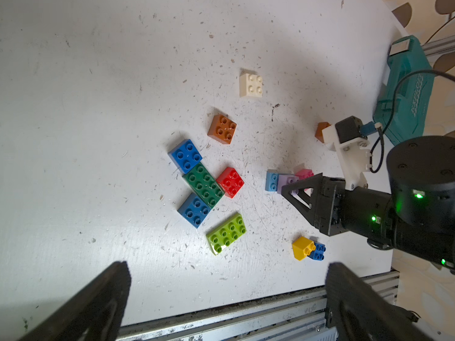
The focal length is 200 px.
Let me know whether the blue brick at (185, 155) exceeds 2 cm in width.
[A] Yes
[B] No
[A]
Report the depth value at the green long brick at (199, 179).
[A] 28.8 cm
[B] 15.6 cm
[A]
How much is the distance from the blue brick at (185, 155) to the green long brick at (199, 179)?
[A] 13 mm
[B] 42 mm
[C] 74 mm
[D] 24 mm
[B]
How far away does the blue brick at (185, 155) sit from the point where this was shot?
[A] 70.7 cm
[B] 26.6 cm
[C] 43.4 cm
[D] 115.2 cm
[B]
